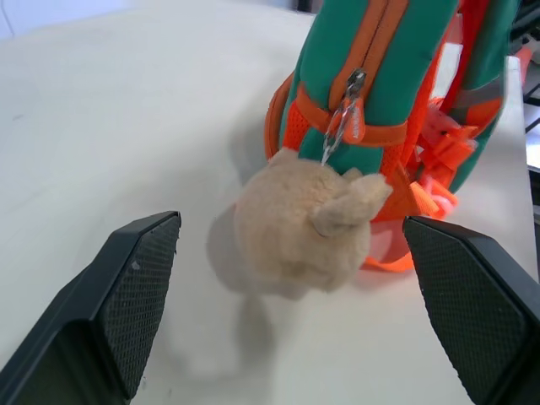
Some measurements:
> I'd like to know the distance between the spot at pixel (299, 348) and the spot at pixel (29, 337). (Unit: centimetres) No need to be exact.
16 centimetres
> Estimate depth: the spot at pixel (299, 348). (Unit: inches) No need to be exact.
Close to 7 inches.
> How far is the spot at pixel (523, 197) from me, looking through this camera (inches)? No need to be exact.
Roughly 13 inches from the viewpoint.
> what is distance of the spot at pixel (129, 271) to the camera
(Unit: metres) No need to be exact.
Maybe 0.07 metres.
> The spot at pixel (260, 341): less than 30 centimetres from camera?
yes
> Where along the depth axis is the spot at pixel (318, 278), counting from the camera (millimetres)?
It's 155 millimetres away.
